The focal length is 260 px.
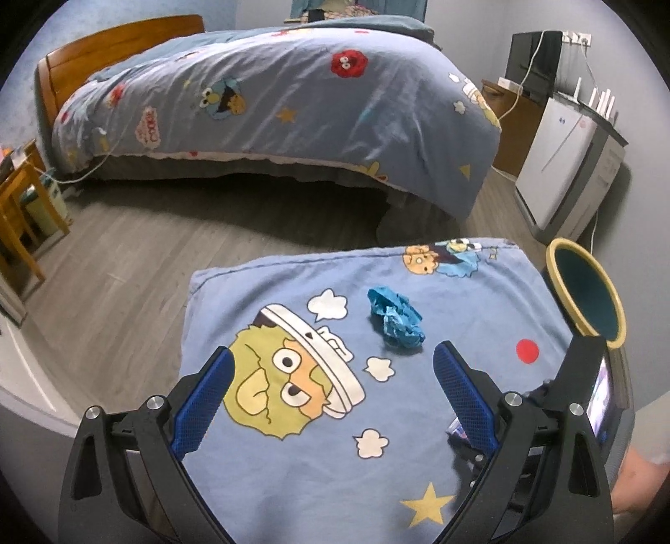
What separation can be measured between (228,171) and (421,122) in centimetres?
54.8

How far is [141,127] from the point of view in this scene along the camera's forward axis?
1.847 ft

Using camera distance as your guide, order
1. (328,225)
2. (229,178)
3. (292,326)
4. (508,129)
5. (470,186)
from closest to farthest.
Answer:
(292,326), (470,186), (328,225), (229,178), (508,129)

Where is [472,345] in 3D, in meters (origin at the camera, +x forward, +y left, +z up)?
(0.271, -0.164, -0.083)

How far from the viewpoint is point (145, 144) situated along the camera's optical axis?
0.604 meters

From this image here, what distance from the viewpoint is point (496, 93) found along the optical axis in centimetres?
96.4

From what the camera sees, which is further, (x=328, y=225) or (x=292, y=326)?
(x=328, y=225)

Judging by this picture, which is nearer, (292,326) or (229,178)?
(292,326)

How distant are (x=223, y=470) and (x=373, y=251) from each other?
311mm

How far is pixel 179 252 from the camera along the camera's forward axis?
629 millimetres

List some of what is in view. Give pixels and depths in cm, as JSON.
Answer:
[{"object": "bed", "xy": [255, 132], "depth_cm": 53.3}]

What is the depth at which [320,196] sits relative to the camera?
2.676 feet

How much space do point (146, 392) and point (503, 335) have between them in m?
0.642

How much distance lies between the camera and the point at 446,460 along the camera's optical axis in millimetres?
188

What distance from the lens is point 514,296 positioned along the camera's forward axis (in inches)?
12.29

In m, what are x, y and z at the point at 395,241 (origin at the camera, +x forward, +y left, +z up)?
(0.696, -0.166, 0.097)

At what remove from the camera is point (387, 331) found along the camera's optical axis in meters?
0.252

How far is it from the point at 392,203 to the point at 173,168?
0.738 metres
